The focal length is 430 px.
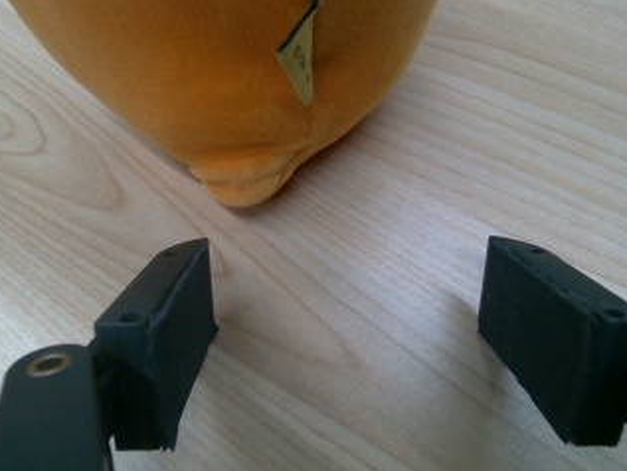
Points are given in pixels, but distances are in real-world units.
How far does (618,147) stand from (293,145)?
4.22 inches

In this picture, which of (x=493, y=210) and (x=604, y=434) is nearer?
(x=604, y=434)

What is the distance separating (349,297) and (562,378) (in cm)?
5.3

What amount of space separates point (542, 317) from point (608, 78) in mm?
126

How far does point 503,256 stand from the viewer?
0.083 meters

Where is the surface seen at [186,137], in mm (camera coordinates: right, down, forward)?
(-28, -22, 96)

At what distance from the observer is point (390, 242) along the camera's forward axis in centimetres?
11.8

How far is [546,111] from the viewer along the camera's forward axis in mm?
144

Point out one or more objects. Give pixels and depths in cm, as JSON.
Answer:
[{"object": "little tag", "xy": [299, 58], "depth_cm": 7.8}]

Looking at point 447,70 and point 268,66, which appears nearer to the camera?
point 268,66

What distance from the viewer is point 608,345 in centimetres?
6.0

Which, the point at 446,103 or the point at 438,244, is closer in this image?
the point at 438,244

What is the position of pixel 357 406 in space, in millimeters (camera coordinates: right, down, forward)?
(10, 39, 97)

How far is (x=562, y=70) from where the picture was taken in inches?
6.09

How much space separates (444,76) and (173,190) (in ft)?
0.332

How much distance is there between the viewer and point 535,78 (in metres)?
0.152

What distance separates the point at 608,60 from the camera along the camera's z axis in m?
0.158

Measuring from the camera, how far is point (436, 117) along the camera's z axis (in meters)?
0.142
